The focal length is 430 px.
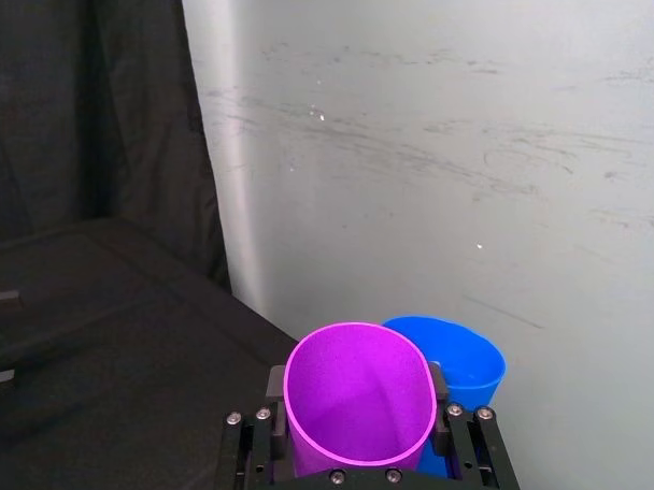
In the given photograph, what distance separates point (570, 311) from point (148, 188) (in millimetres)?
771

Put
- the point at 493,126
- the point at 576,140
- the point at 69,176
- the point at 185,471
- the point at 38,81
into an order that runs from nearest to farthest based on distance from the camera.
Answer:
the point at 185,471 → the point at 576,140 → the point at 493,126 → the point at 38,81 → the point at 69,176

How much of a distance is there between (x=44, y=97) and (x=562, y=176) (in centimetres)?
76.6

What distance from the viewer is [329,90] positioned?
0.704 metres

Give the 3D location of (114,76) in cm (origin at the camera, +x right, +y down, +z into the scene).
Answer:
(-38.0, -30.2, 74.7)

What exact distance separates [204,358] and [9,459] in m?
0.178

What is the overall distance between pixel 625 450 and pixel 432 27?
60.9 cm

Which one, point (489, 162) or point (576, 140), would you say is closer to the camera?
point (576, 140)

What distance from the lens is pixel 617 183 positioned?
1.512 feet

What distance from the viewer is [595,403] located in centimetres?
56.2

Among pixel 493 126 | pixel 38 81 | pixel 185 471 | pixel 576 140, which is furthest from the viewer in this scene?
pixel 38 81

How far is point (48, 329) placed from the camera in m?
0.494

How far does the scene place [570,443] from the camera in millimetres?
608

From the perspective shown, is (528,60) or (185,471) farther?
(528,60)

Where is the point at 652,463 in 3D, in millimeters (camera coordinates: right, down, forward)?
(411, 277, 537)

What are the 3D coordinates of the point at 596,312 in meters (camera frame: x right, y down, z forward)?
(0.332, 0.083, 0.521)

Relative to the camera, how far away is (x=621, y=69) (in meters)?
0.427

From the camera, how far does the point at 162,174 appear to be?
2.821 ft

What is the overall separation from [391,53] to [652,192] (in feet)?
1.213

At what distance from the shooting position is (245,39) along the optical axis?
806 mm

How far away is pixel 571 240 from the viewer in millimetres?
515

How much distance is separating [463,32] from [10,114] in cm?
68.1
